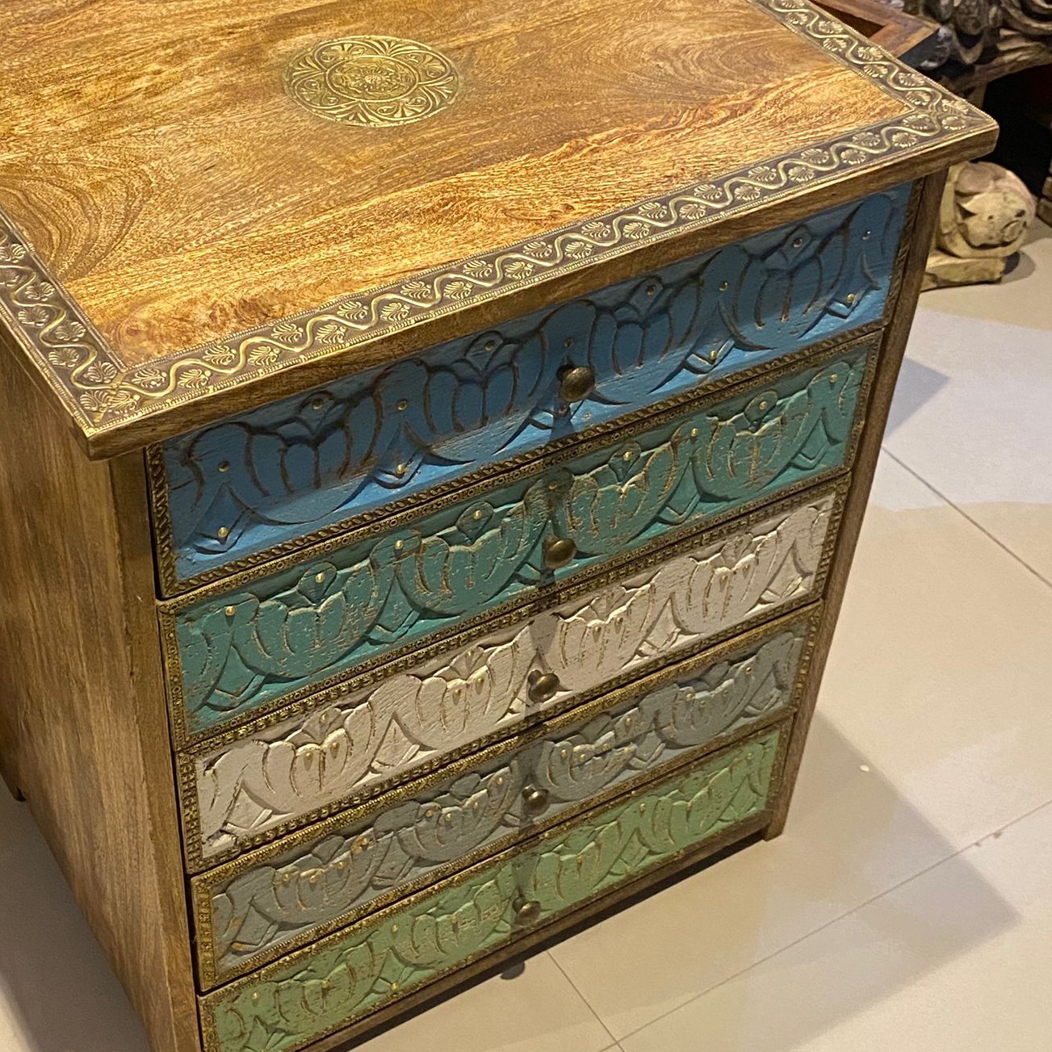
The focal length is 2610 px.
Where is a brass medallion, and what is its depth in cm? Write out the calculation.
Position in the image: (371, 80)
Opposite edges: (285, 78), (459, 82)
Size in the image = sqrt((459 - 285)^2 + (82 - 78)^2) = 174 px
True size: about 11.9 cm
Distance = focal length * true size / size in the image = 2610 * 11.9 / 174 = 178.5 cm
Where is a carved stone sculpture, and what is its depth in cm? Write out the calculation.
Position in the image: (978, 226)
Opposite edges: (950, 285), (1004, 169)
Size in the image = sqrt((1004 - 950)^2 + (285 - 169)^2) = 128 px
True size: about 14.2 cm
Distance = focal length * true size / size in the image = 2610 * 14.2 / 128 = 289.5 cm
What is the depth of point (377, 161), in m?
1.692
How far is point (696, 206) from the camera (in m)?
1.645
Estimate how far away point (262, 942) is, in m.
1.867
